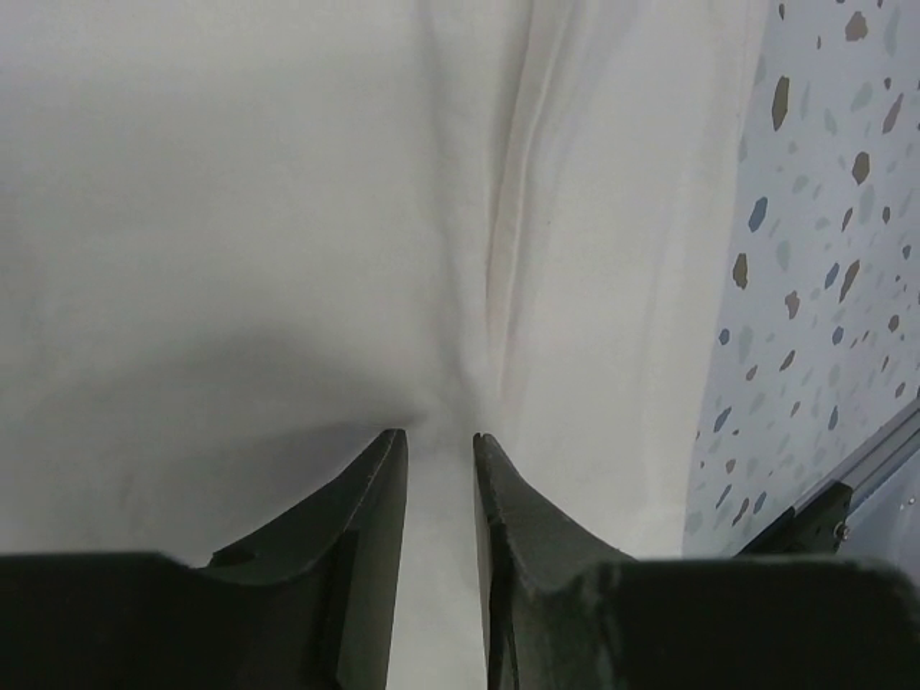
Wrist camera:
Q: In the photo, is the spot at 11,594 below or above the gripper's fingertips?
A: below
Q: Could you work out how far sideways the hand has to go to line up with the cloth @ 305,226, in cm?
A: left by 3.0
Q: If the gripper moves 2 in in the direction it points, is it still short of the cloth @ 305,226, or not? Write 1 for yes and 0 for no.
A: 0
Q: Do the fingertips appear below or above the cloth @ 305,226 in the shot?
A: below
